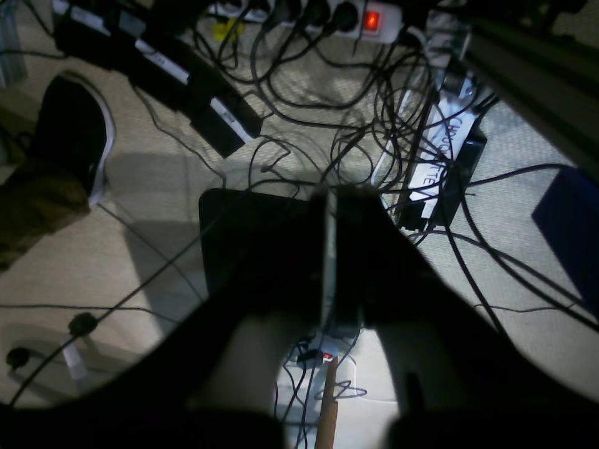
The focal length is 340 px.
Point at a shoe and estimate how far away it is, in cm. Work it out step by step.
Position in the image: (76, 130)
Endpoints: (36, 125), (111, 148)
Size in pixels = √((111 − 36)² + (148 − 125)²) = 78 px
Actual size ≈ 14.2 cm
Depth = focal length × actual size / size in pixels = 340 × 14.2 / 78 = 61.9 cm
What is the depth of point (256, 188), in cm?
68.3
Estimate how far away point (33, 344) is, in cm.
107.6
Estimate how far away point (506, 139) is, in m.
0.63
